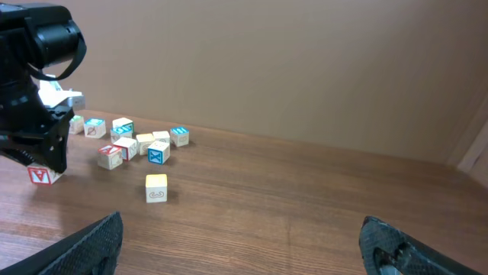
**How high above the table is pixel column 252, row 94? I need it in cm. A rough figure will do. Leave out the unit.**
10

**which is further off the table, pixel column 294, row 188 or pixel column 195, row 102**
pixel column 195, row 102

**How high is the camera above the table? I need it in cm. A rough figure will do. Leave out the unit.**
26

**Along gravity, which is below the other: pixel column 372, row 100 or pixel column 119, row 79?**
pixel column 119, row 79

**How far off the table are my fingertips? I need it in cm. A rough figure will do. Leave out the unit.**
19

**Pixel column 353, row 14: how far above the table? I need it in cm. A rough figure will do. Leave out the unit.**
31

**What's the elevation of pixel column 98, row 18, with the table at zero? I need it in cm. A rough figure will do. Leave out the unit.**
22

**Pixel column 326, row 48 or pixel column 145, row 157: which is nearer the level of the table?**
pixel column 145, row 157

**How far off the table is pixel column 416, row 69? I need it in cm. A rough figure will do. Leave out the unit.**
22

